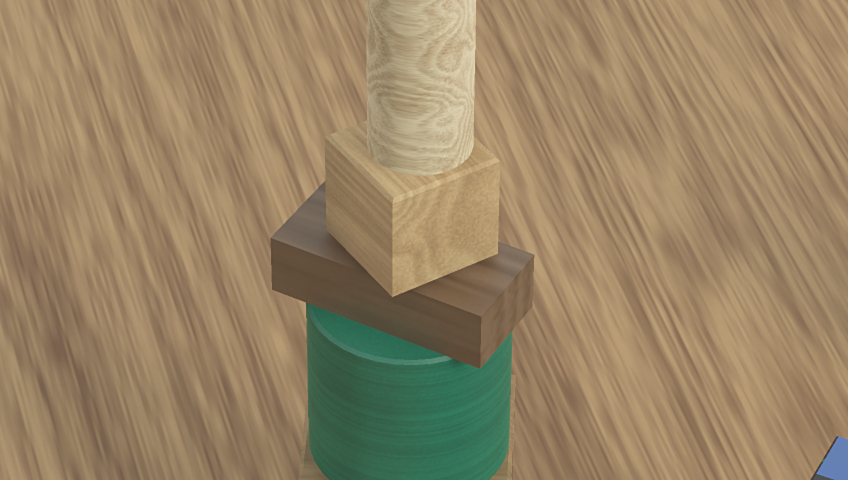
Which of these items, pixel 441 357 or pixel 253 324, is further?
pixel 253 324

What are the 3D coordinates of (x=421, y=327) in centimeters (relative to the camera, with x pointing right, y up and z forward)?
(-0.1, -2.4, 91.1)

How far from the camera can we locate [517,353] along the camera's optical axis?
3.569 ft

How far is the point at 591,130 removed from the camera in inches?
46.41

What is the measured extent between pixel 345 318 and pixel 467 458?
5.4 cm

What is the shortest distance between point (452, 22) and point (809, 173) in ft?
1.076

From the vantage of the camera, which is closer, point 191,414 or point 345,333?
point 345,333

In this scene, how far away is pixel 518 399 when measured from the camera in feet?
3.513

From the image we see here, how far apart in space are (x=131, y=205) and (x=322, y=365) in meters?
0.233

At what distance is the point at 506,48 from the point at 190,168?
13.1cm

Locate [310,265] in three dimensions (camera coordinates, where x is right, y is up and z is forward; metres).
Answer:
(-0.031, -0.007, 0.919)

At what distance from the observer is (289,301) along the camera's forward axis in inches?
43.58

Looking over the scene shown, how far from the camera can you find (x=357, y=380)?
919 millimetres

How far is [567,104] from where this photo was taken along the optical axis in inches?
46.87

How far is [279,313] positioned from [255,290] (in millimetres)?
14

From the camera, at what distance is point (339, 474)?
3.107 ft

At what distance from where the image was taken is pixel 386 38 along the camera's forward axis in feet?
2.834

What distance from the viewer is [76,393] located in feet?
3.515

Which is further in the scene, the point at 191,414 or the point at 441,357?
the point at 191,414

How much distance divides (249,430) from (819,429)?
0.179 metres

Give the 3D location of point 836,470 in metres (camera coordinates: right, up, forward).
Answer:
(0.111, -0.062, 0.908)
